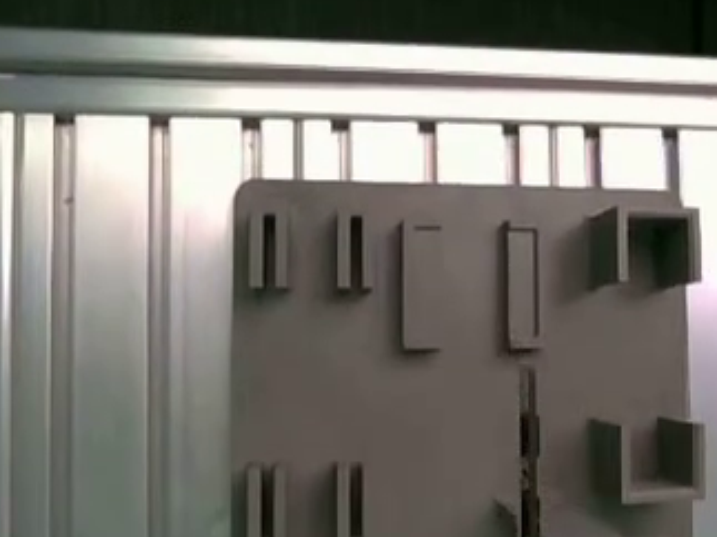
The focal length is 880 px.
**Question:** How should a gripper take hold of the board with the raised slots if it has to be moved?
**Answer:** By its outer edge, keeping it level

**Question:** From the camera, how far is pixel x=567, y=475 (m)?
**Answer:** 0.389

**Question:** Guess how far the holder at x=438, y=420 is from the lens. Report lengths in m.
**Answer:** 0.388

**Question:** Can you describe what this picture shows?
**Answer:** A grey board with raised slots and open box-shaped holders lies on a shiny, grooved metal surface, with a dark area beyond it.

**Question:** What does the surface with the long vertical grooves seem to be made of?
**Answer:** Shiny metal, probably aluminium

**Question:** Tell me how far into the scene pixel x=562, y=76 sits, measured from the camera. Report lengths in m.
**Answer:** 0.412

